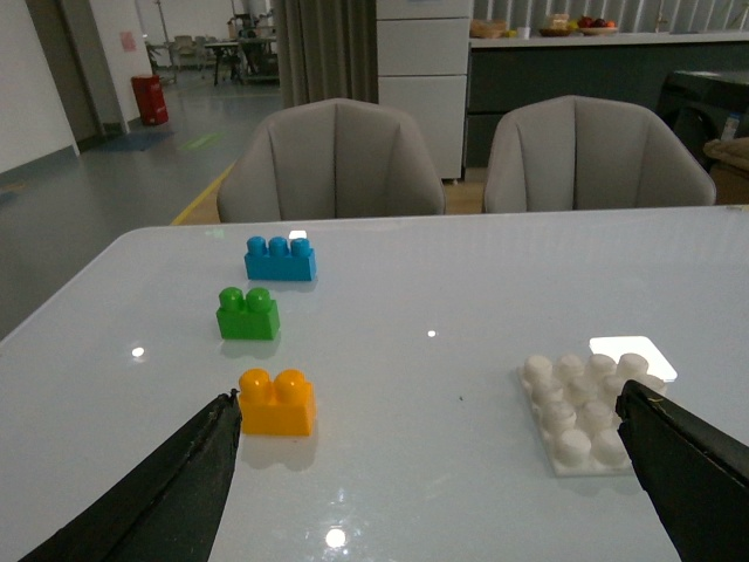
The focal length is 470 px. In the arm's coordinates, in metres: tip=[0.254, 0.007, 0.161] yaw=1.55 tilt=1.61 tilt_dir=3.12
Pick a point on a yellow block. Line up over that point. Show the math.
Yellow block: at (277, 402)
Going straight down, the gripper lands: below the image
Error right in the image ≈ -0.087 m
Error up in the image ≈ 0.235 m
Image right, in the arm's axes = (cos(yaw), sin(yaw)) = (cos(1.55), sin(1.55)) = (0.021, 1.000)
Image up, in the arm's axes = (-sin(yaw), cos(yaw)) = (-1.000, 0.021)
Move = error right * image right + error up * image up = -0.087 * (0.021, 1.000) + 0.235 * (-1.000, 0.021) = (-0.237, -0.082) m
Target = tip + move = (0.254, 0.007) + (-0.237, -0.082) = (0.017, -0.075) m
Distance to move = sqrt((-0.237)^2 + (-0.082)^2) = 0.251 m
Lined up to begin with (within 0.02 m)? 0.251 >= 0.02, so no
